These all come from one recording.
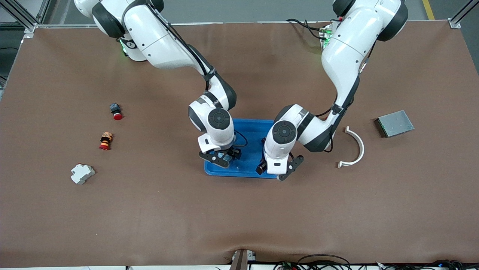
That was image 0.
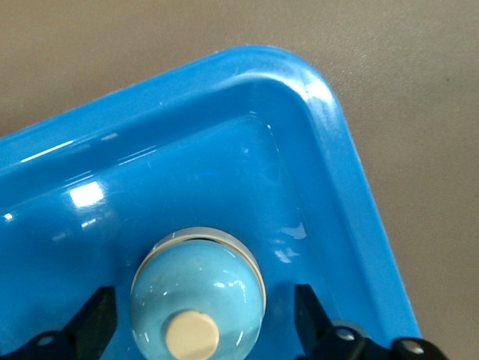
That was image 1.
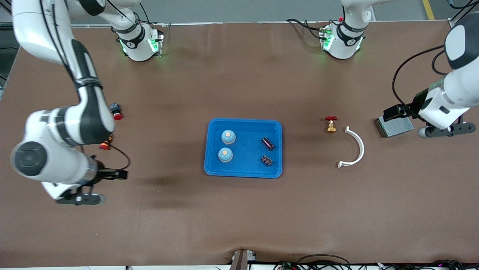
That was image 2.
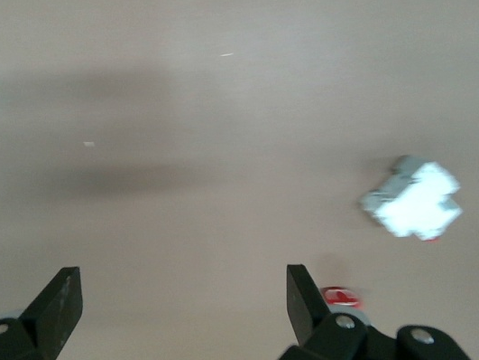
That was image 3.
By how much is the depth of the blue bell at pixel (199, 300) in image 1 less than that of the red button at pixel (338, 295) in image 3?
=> 27.6 cm
